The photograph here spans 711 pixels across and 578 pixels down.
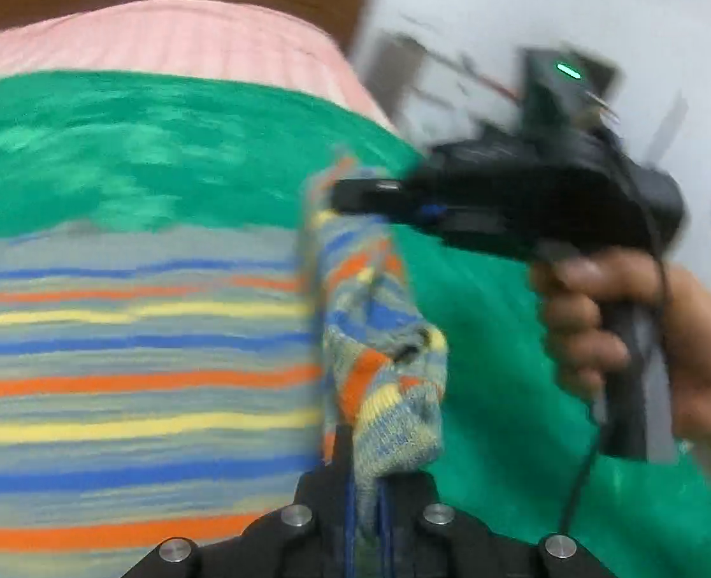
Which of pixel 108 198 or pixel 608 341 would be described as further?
pixel 108 198

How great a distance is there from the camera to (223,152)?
19.30 inches

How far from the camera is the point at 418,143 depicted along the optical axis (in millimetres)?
1687

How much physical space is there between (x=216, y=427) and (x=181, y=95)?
2.286ft

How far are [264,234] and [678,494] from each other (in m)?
0.502

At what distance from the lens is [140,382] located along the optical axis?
0.639ft

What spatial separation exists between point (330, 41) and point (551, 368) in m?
1.610

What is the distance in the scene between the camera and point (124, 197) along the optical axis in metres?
0.337

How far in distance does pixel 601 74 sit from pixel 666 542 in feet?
8.864

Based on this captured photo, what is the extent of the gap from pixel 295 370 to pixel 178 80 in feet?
2.632

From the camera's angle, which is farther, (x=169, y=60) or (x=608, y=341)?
(x=169, y=60)

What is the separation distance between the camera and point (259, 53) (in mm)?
1178

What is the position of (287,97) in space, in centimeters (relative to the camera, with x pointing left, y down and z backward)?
(16.2, -46.3, -86.8)

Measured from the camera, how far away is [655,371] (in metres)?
0.163

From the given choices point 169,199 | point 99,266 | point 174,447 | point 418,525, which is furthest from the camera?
point 169,199

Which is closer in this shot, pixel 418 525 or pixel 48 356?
pixel 418 525

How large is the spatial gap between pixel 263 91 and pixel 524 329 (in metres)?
0.784

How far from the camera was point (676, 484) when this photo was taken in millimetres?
278

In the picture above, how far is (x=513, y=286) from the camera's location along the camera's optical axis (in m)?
0.484

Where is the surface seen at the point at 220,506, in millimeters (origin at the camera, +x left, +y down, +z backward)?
(65, 102, -160)

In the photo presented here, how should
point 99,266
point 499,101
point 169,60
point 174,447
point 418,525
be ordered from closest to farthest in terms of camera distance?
point 418,525 → point 174,447 → point 99,266 → point 169,60 → point 499,101

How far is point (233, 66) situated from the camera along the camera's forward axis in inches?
42.65

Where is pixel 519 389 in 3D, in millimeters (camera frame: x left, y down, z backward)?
(-145, 86, -322)
